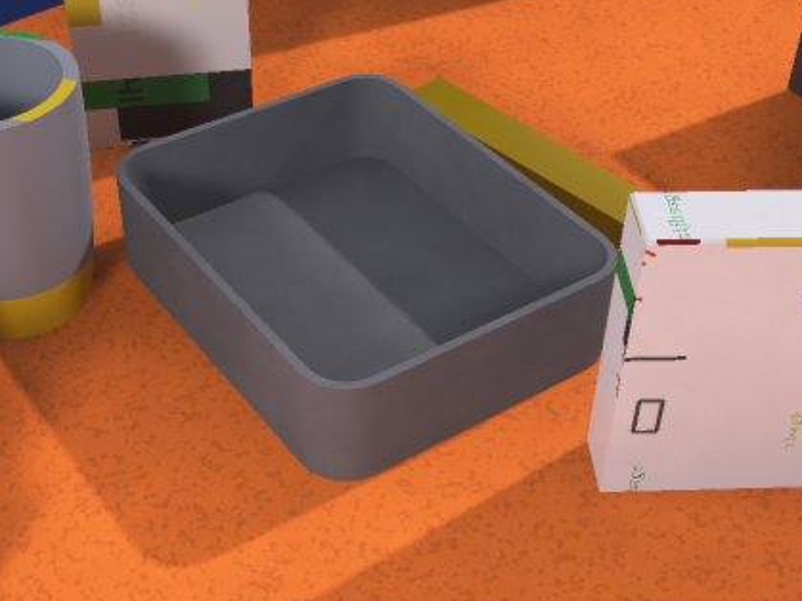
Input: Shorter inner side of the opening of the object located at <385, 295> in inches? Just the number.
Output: 4
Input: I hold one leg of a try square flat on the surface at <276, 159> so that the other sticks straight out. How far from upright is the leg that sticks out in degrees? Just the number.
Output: 90
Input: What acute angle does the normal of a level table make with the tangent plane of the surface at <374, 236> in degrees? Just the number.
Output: 90
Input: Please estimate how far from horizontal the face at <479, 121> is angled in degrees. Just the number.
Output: 0
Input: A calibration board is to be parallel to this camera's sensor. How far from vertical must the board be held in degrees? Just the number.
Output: 40
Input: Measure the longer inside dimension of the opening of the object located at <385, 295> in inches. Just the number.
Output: 5
